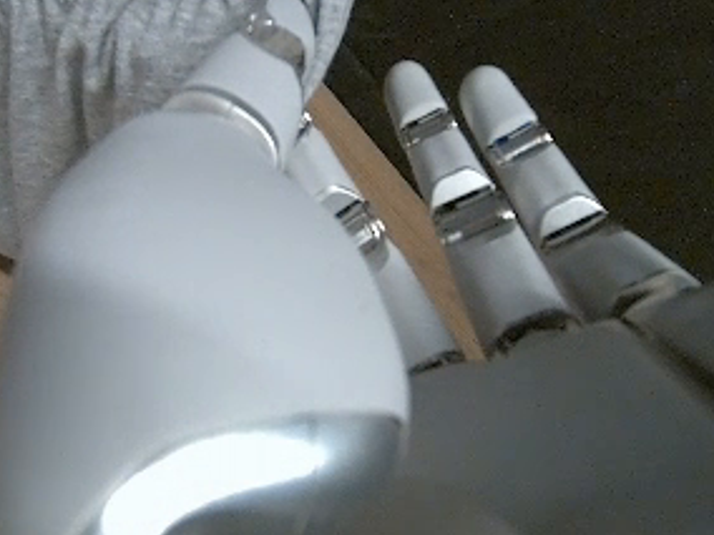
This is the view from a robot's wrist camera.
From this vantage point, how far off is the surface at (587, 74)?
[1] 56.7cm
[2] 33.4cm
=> 1
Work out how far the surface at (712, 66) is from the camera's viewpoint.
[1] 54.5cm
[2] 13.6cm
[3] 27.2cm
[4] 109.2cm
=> 1
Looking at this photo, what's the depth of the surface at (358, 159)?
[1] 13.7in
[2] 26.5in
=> 2
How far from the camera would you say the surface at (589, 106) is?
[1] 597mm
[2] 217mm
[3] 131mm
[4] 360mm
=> 1
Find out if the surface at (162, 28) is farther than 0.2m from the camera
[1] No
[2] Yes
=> 1
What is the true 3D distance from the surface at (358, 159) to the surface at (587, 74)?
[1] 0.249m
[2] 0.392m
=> 1
